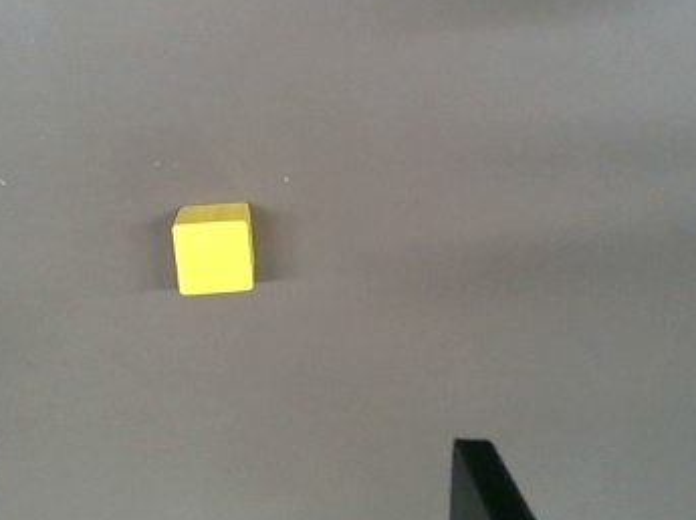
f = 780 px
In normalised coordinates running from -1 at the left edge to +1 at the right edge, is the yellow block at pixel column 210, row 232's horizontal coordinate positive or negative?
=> Negative.
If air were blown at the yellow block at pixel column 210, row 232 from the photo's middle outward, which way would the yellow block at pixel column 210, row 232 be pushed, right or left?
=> Left.
